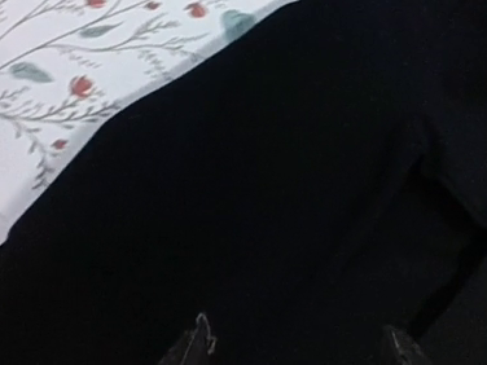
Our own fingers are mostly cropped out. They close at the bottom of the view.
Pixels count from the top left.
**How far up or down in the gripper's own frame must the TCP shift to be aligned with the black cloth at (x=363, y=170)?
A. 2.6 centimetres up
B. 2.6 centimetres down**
B

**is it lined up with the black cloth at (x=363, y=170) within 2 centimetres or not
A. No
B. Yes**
A

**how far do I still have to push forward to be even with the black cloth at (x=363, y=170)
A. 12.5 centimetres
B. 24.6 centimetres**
A

